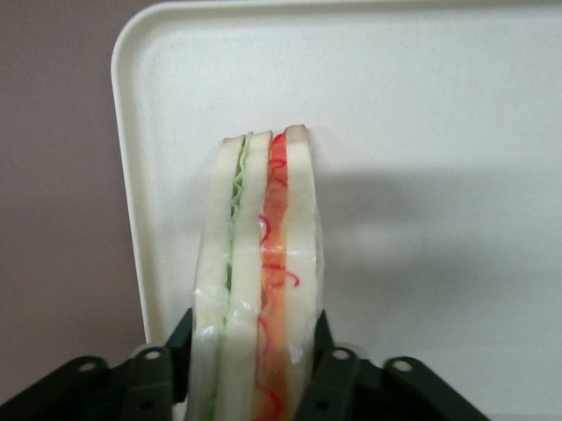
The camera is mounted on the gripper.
For alignment with the tray at (421, 132), would you move the gripper left or right?
My answer: right.
Ignoring left-right and up-down, how far ahead of the fingers along the gripper's pointing direction is the tray at (421, 132)?
Estimated 3.7 cm.
In the wrist cam view, is the sandwich at (258, 280) up or down from where the gripper points, and by how much?
Approximately 3.1 cm up.
Tell me the distance between the camera and the sandwich at (258, 280).
Approximately 13.3 cm.
In which direction and by how much should the end effector translate sideways to align with the sandwich at (258, 280)?
From here, 0.2 cm right.
